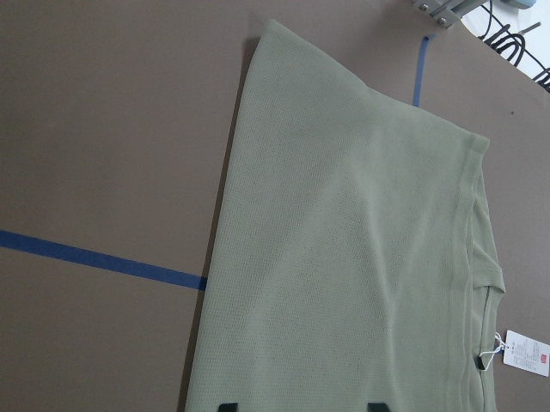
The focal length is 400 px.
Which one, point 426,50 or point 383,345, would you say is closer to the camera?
point 383,345

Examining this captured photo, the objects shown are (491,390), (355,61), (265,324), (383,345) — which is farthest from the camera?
(491,390)

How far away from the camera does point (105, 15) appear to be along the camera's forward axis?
300 mm

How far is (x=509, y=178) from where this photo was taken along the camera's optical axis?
537 mm

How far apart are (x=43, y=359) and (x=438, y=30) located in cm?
53.4

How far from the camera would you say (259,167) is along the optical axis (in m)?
0.345

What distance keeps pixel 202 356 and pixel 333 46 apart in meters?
0.320

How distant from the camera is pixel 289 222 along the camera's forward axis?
0.349 metres

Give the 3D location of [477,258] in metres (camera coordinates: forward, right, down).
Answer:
(0.473, 0.239, 0.060)

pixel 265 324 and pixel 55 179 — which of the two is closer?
pixel 55 179

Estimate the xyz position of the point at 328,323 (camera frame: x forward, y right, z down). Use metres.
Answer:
(0.348, 0.046, 0.100)

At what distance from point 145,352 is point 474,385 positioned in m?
0.361

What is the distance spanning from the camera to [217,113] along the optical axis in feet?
1.100

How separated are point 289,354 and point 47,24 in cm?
30.6

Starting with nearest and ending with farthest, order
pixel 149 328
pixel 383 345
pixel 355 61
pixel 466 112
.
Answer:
pixel 149 328
pixel 383 345
pixel 355 61
pixel 466 112

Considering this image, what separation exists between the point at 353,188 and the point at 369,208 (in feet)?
0.086

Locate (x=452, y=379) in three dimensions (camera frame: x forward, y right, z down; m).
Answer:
(0.421, 0.187, 0.181)

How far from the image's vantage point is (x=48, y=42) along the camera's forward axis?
0.911 feet

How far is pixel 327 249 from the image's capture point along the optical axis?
366mm

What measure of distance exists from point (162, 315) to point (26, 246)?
10.0 centimetres

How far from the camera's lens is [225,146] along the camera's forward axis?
33.5cm

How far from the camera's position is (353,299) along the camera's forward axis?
36.9 cm
